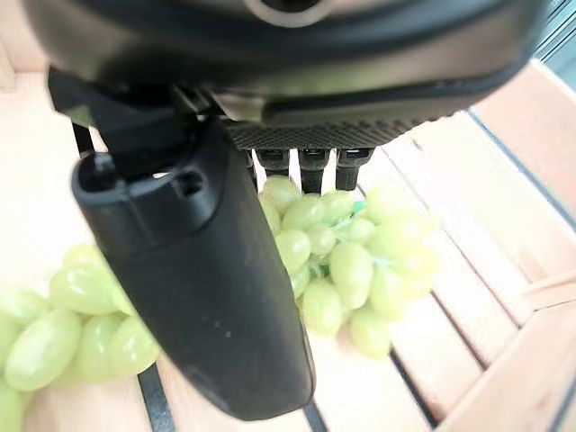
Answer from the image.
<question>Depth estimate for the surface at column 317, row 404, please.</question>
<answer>approximately 15.1 cm</answer>
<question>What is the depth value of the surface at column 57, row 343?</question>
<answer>approximately 10.9 cm</answer>
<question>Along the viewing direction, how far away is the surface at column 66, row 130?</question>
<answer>approximately 19.3 cm</answer>
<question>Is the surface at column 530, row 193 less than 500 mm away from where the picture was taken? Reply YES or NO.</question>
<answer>YES</answer>
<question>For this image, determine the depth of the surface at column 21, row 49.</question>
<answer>approximately 18.9 cm</answer>
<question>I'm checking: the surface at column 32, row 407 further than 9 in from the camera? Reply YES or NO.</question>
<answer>NO</answer>
